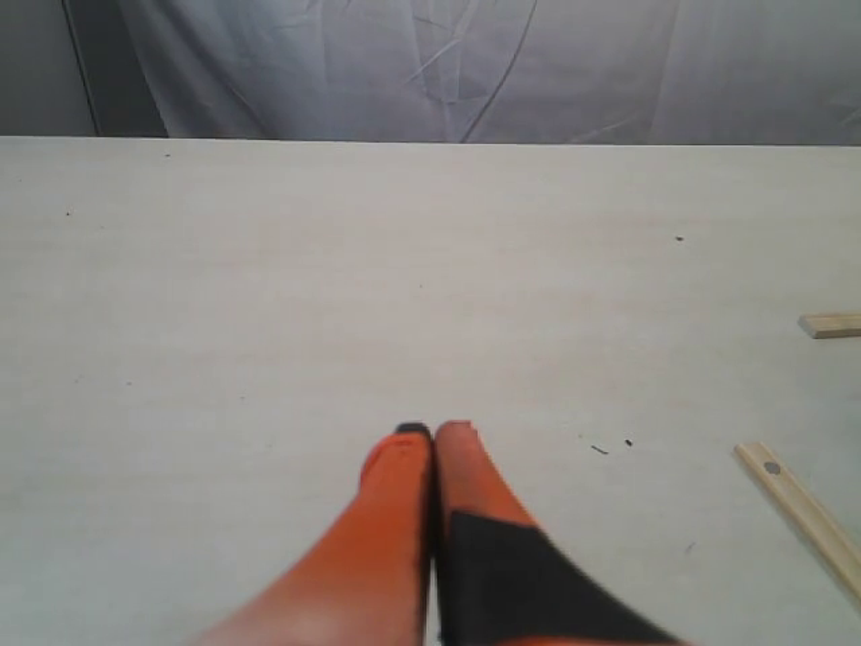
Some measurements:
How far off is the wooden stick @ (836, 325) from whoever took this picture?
0.442 metres

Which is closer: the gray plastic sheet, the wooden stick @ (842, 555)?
the wooden stick

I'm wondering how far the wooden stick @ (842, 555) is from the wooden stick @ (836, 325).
0.190 metres

